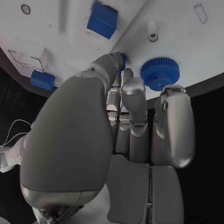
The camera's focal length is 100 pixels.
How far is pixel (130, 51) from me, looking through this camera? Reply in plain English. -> The depth of pixel (130, 51) is 0.117 m.
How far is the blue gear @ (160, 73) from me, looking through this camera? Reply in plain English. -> The depth of the blue gear @ (160, 73) is 0.124 m.
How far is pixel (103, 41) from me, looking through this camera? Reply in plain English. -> The depth of pixel (103, 41) is 0.097 m.
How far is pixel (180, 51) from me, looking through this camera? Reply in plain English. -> The depth of pixel (180, 51) is 0.098 m.
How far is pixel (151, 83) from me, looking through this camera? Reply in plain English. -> The depth of pixel (151, 83) is 0.143 m.
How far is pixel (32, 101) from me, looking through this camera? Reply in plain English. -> The depth of pixel (32, 101) is 0.906 m.
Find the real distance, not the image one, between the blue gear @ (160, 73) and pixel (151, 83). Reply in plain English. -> In the real scene, the blue gear @ (160, 73) and pixel (151, 83) are separated by 0.022 m, point to point.
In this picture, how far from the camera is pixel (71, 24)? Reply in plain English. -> In camera coordinates, pixel (71, 24) has a depth of 0.085 m.
